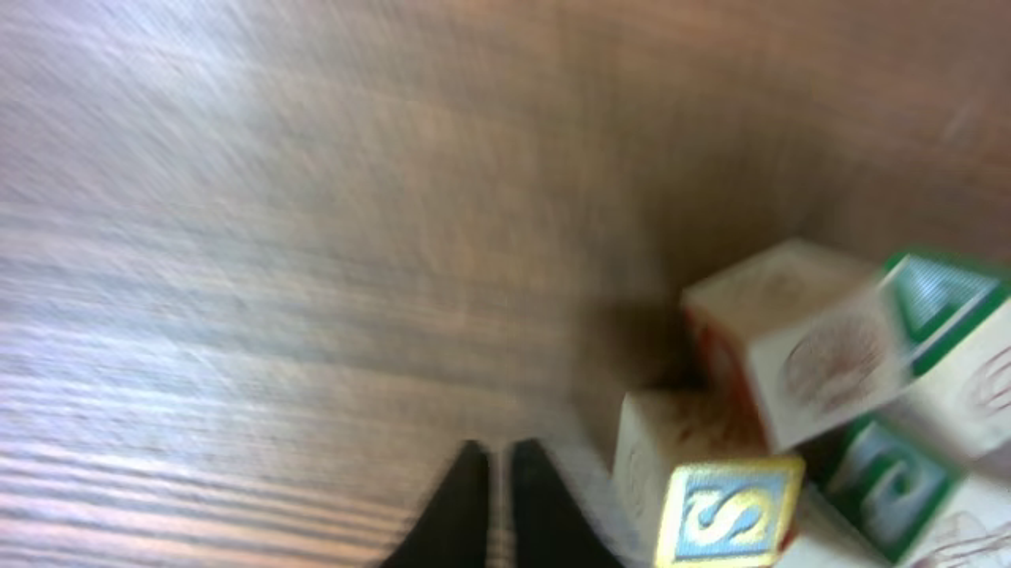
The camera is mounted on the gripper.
Question: Please work out how wide the cube @ 792,314 is.
Answer: My estimate is 4cm.

Question: Depth estimate for the cube @ 792,314, please.
Answer: Around 10cm.

